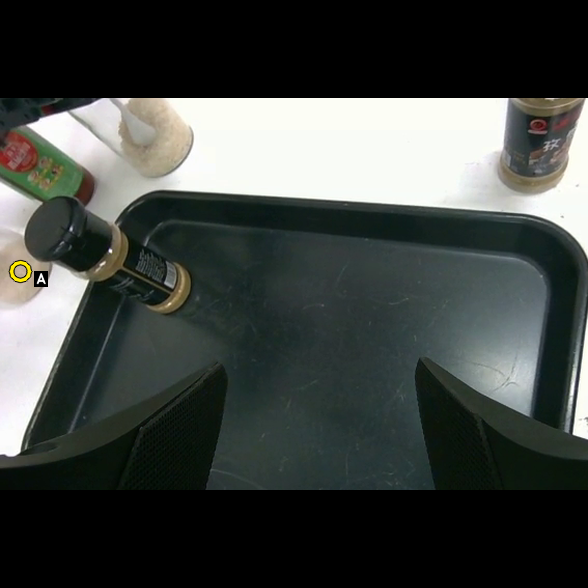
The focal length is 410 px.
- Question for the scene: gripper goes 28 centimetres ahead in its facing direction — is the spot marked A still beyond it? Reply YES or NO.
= NO.
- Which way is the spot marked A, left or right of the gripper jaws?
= left
